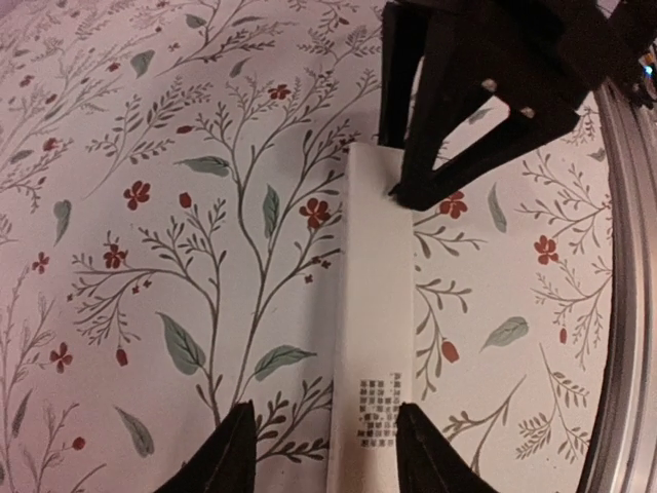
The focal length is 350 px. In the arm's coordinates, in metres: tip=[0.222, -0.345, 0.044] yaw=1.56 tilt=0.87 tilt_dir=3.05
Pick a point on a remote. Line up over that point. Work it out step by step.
Remote: at (374, 309)
Where the gripper would land: (317, 410)
Error right in the image: about 0.020 m
Error up in the image: about 0.038 m
Image right, in the arm's axes = (cos(yaw), sin(yaw)) = (cos(1.56), sin(1.56)) = (0.011, 1.000)
Image up, in the arm's axes = (-sin(yaw), cos(yaw)) = (-1.000, 0.011)
Move = error right * image right + error up * image up = 0.020 * (0.011, 1.000) + 0.038 * (-1.000, 0.011) = (-0.038, 0.020) m
Target = tip + move = (0.222, -0.345) + (-0.038, 0.020) = (0.184, -0.325) m
Length of the move = sqrt((-0.038)^2 + 0.020^2) = 0.043 m
Lined up to begin with (within 0.02 m)? 0.043 >= 0.02, so no
